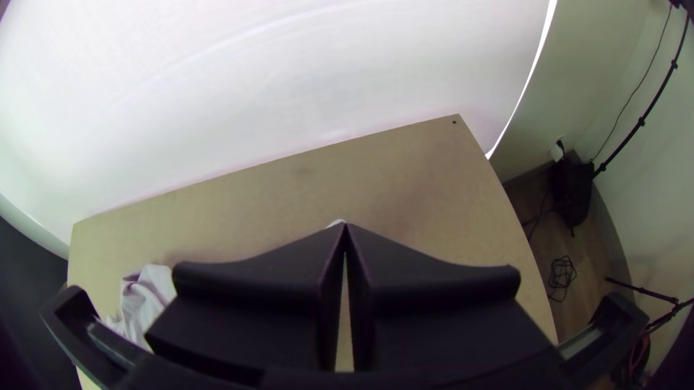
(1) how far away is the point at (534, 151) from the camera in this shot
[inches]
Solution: around 35.5 inches
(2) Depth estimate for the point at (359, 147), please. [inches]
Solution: around 16.9 inches
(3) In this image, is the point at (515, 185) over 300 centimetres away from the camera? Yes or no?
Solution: no
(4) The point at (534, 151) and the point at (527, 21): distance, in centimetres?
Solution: around 79.0 centimetres
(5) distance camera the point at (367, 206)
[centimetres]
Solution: around 37.0 centimetres
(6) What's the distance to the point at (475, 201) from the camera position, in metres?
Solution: around 0.346 metres
